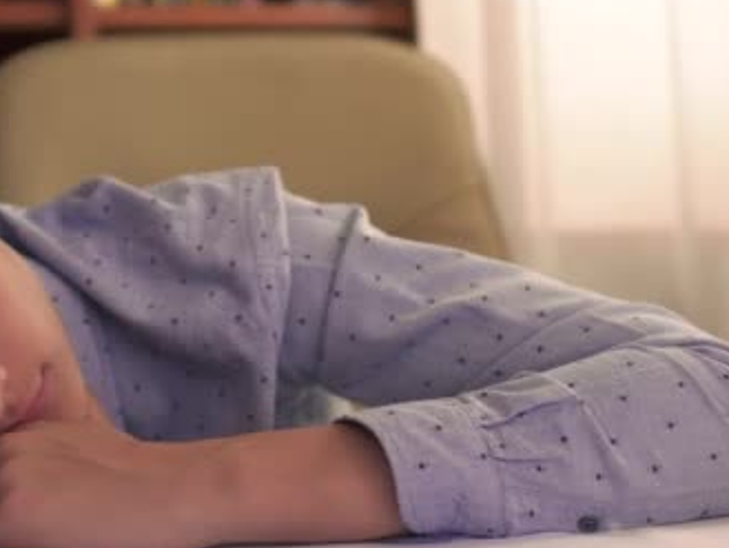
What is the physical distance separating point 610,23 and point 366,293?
1.21 meters

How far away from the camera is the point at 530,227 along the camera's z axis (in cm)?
218

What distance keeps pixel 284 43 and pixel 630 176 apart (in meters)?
0.61

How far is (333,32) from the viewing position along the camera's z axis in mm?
2370

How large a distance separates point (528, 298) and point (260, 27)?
146 cm

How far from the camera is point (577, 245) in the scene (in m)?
2.14

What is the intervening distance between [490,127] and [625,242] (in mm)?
257

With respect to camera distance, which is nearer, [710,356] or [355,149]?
[710,356]

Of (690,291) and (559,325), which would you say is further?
(690,291)

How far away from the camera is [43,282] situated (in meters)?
0.99

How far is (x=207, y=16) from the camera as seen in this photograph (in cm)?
229

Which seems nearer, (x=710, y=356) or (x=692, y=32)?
(x=710, y=356)

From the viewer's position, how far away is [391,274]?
98 cm

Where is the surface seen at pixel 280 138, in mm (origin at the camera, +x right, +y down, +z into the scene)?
(-83, -134, 1608)

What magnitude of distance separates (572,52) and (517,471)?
1443 mm

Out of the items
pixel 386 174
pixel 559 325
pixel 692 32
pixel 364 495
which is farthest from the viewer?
pixel 692 32

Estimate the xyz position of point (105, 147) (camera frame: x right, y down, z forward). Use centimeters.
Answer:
(-25, -12, 157)

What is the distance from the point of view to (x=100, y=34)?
224 cm

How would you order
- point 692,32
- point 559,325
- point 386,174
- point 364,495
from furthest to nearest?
point 692,32
point 386,174
point 559,325
point 364,495

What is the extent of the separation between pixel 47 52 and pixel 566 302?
0.84m

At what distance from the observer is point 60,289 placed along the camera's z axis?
1003 millimetres

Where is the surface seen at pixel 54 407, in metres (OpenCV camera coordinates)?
(-0.16, 0.07, 0.84)

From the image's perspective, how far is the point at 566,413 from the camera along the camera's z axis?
76cm
